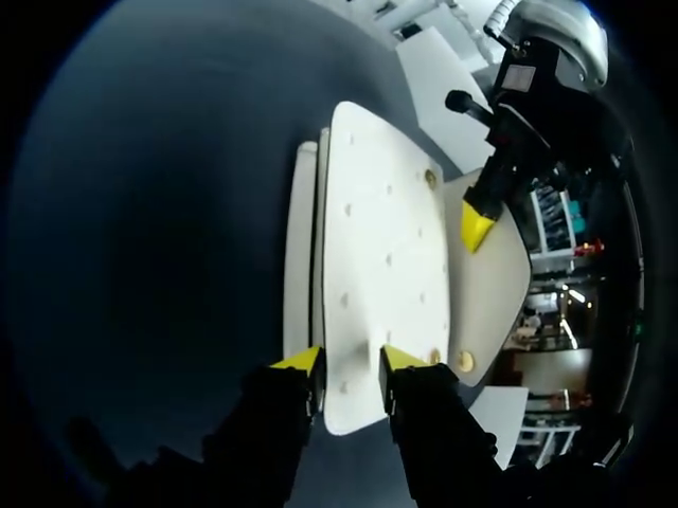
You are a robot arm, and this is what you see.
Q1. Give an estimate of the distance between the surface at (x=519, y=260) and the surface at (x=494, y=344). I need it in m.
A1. about 0.065 m

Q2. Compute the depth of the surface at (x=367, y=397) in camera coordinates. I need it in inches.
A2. about 4.6 in

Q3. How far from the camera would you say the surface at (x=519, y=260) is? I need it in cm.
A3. about 12.7 cm

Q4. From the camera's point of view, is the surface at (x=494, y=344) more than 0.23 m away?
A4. no

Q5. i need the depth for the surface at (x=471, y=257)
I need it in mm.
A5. about 172 mm

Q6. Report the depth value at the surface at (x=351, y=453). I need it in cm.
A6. about 16.3 cm

